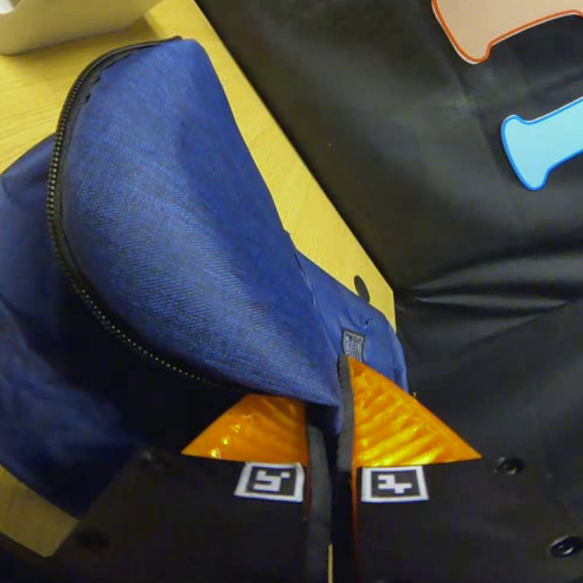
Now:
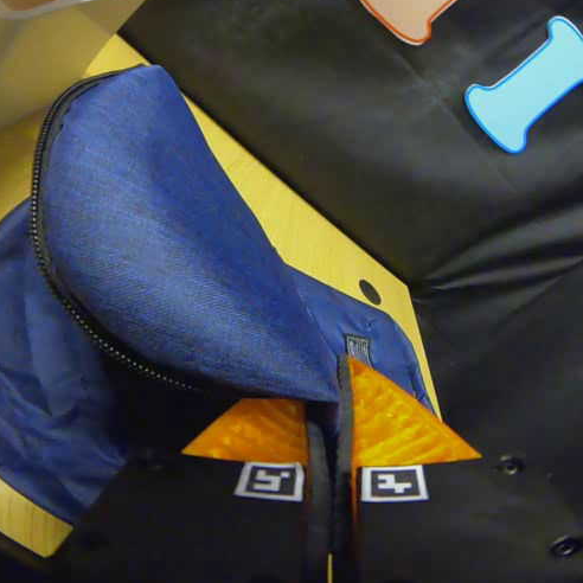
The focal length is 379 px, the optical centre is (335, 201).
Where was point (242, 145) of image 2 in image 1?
[273, 116]
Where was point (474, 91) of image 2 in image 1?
[512, 122]
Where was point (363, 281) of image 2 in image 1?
[357, 277]
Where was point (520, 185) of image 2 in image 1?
[527, 221]
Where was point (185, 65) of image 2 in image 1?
[242, 27]
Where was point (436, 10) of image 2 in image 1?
[500, 35]
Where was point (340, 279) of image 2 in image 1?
[340, 270]
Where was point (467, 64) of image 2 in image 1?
[513, 94]
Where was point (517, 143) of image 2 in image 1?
[536, 181]
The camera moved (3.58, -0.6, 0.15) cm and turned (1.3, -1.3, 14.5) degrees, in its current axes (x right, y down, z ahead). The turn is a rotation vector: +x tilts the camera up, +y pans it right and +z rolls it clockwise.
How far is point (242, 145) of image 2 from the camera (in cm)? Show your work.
In image 1: (273, 116)
Lens distortion: too large to triangulate
Depth by eye ≈ 63.3 cm
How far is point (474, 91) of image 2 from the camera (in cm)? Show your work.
In image 1: (512, 122)
Lens distortion: too large to triangulate
Depth by eye ≈ 58.6 cm
